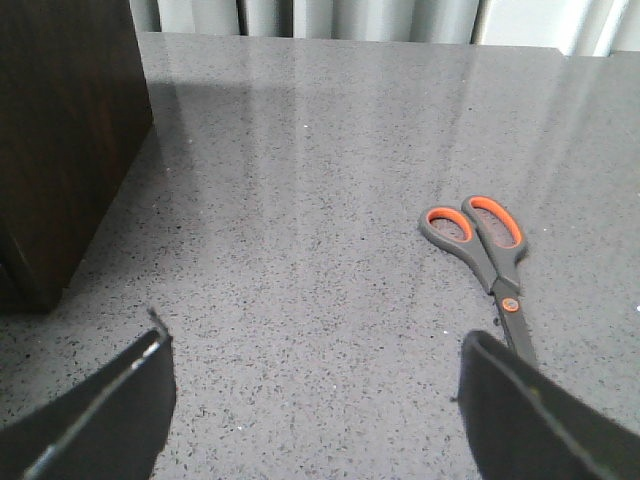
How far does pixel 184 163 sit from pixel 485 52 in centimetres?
44.8

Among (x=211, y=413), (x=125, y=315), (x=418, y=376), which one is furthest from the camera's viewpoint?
(x=125, y=315)

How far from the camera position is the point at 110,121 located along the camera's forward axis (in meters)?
0.403

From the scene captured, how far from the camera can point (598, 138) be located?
514 mm

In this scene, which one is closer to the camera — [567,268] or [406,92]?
[567,268]

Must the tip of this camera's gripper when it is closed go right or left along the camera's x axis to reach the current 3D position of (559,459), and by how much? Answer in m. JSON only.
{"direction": "right", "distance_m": 0.034}

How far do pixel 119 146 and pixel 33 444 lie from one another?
0.393m

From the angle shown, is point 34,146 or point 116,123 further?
point 116,123

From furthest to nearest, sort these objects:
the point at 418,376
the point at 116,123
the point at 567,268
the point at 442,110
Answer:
the point at 442,110
the point at 116,123
the point at 567,268
the point at 418,376

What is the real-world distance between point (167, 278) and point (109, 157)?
0.410ft

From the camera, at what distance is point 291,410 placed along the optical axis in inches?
11.05

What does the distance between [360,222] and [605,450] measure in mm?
338

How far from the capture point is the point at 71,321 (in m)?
0.322

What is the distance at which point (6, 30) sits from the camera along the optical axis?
0.866ft

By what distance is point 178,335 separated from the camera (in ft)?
1.038

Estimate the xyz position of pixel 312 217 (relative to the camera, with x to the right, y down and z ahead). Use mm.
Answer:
(-9, -10, 408)

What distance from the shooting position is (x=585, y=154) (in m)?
0.491

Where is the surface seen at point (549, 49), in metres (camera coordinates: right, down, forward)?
(0.312, -0.249, 0.683)

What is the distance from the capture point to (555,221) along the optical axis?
41.2cm

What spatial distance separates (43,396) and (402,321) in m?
0.221

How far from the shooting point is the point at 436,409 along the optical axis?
0.284 m

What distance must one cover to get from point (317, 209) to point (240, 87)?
24.2 centimetres

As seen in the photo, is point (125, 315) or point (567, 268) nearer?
point (125, 315)

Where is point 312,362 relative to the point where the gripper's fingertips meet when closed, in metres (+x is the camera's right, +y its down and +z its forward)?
(-0.008, 0.051, 0.187)

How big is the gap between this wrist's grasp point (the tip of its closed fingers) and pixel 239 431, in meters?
0.179

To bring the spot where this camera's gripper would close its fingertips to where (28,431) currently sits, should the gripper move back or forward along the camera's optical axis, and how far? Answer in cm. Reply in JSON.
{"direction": "back", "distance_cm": 4.6}

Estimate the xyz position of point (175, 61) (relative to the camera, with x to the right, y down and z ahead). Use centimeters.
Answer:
(-18.9, -21.4, 62.6)
